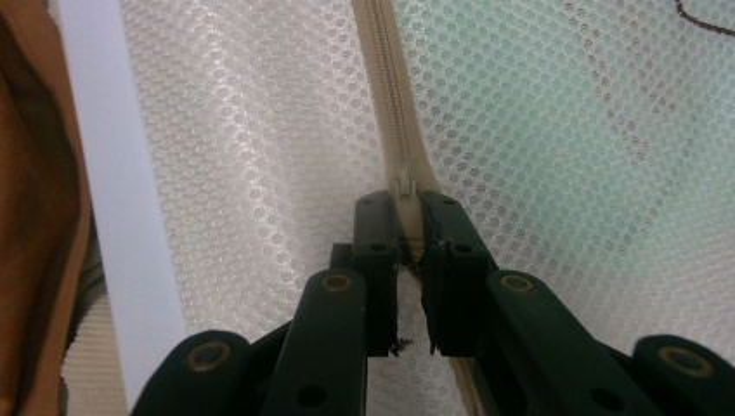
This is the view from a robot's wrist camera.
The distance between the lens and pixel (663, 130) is 0.129 meters.
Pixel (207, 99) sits 0.125 meters from the camera.
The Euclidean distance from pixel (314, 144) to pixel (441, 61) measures 0.052 meters.
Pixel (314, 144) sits 0.126 meters from the camera.
